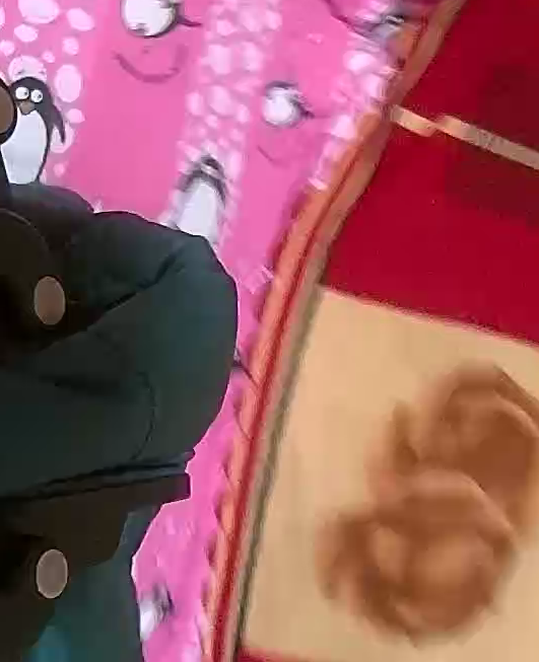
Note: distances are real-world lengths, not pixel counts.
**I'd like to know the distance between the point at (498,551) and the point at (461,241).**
23.1 centimeters

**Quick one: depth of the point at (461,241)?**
43.5 centimeters

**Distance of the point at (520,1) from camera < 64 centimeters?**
yes

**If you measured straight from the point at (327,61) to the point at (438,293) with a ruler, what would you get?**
19.5 centimeters

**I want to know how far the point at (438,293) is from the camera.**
43.8 centimeters

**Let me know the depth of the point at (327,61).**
44.1 centimeters

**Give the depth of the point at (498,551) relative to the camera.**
42.1 centimeters

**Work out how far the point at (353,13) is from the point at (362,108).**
7.9 centimeters

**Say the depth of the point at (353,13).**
43.3 centimeters

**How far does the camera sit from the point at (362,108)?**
44.3 centimeters

